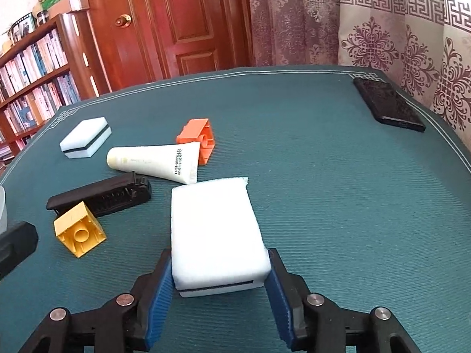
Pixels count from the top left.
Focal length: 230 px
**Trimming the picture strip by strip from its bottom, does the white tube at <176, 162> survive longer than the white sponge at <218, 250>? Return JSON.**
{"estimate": "yes"}

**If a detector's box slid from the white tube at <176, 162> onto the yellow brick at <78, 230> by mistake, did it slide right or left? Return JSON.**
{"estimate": "left"}

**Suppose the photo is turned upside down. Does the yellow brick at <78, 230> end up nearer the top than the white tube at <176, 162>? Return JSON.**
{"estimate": "yes"}

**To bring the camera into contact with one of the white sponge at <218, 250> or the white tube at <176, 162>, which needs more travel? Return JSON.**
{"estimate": "the white tube"}

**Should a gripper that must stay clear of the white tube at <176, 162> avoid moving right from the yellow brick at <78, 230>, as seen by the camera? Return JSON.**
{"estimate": "yes"}

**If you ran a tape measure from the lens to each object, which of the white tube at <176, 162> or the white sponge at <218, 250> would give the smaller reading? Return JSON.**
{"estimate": "the white sponge"}

